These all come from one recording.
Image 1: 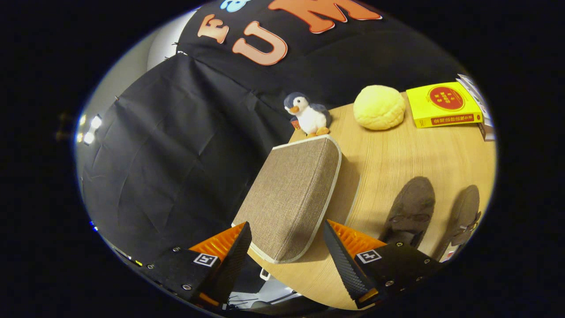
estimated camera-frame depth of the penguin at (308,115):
53 cm
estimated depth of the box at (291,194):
23 cm
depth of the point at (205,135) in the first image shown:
78 cm
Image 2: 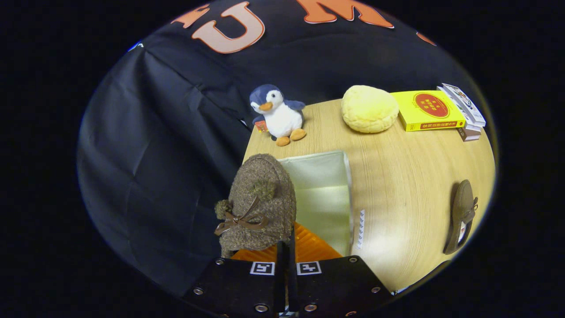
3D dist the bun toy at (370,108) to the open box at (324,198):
27 cm
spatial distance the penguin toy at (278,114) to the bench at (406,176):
41 cm
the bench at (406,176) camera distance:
26 cm
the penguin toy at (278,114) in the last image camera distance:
41 cm
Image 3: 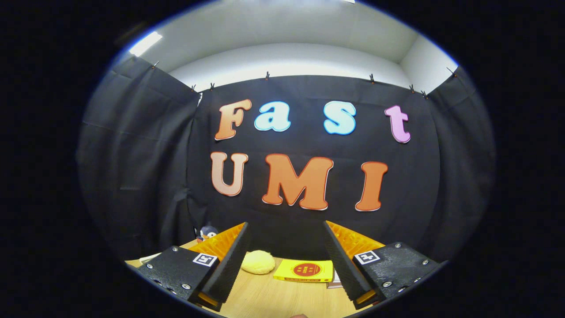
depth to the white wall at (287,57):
104 cm
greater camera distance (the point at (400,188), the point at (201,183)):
The point at (201,183)
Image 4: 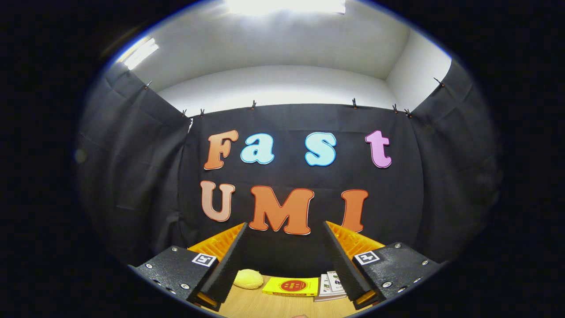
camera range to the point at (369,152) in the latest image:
77 cm
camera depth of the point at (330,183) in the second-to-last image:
71 cm
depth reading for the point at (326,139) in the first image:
25 cm
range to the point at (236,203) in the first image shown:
86 cm
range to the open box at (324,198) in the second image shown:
32 cm
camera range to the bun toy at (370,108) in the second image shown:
29 cm
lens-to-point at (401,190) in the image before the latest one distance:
60 cm
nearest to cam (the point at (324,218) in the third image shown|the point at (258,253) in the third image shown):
The point at (258,253) in the third image shown
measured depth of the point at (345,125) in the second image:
42 cm
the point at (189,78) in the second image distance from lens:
51 cm
